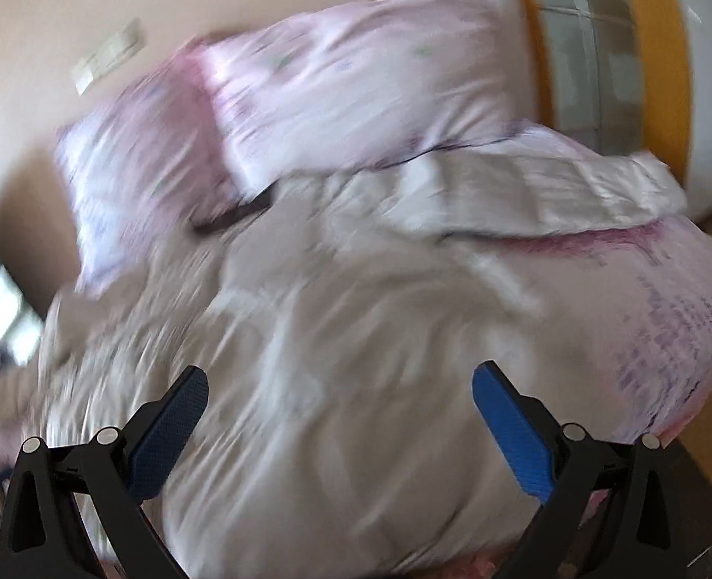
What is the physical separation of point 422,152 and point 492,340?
414 mm

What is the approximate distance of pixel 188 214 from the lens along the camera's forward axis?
0.54 metres

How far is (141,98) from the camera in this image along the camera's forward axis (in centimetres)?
44.4

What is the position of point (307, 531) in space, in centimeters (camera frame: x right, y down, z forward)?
(-2.0, 11.1, 11.4)

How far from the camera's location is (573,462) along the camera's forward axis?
0.175 feet

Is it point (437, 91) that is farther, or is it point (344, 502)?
point (437, 91)

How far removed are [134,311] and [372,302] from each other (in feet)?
1.09

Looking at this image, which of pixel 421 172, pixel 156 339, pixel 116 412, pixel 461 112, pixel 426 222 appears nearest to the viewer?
pixel 116 412

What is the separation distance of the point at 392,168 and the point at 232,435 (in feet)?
1.45

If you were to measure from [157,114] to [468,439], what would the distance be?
2.258 ft

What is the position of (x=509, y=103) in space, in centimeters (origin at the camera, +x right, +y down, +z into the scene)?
(28.8, -33.7, 46.5)

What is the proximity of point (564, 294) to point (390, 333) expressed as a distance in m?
0.17

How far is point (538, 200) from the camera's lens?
299 millimetres

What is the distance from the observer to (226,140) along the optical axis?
0.54 metres

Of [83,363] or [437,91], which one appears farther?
[437,91]

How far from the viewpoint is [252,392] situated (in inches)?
7.42

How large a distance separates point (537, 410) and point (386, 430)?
8.9 cm

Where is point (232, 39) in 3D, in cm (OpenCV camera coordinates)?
(-21.2, -43.5, 39.8)

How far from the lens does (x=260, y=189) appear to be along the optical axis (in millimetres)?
550

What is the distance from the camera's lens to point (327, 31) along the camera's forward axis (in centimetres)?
38.6

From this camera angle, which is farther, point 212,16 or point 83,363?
point 212,16

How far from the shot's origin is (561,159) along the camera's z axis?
0.36m

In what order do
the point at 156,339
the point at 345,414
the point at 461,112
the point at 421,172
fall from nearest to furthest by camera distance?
the point at 345,414 < the point at 156,339 < the point at 421,172 < the point at 461,112
